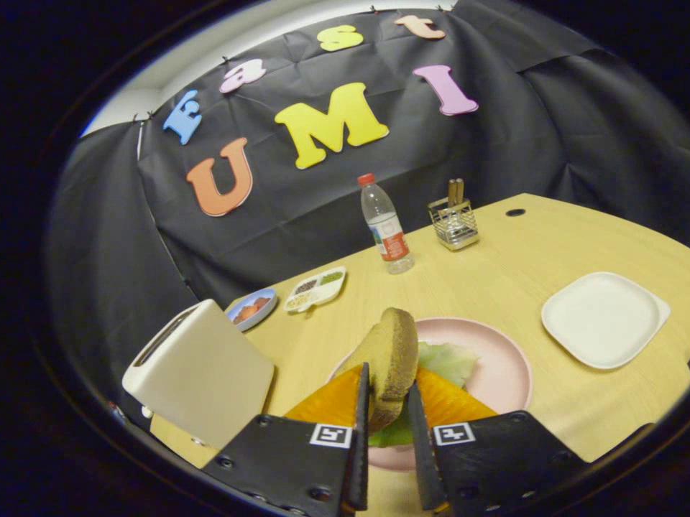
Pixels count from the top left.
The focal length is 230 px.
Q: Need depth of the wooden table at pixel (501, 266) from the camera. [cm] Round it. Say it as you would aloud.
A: thirty-two centimetres
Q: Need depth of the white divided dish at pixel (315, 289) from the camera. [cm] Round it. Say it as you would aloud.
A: fifty-seven centimetres
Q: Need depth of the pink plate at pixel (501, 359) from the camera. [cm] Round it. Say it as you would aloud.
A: sixteen centimetres
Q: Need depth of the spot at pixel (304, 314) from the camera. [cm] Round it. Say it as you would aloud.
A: forty-eight centimetres
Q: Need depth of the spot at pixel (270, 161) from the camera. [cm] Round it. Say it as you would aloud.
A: seventy-eight centimetres
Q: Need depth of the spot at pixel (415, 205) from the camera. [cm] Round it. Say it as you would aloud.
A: seventy-nine centimetres
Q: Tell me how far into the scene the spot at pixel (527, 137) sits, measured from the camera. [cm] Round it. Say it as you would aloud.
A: fifty-eight centimetres
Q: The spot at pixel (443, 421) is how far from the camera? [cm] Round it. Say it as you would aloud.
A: seven centimetres
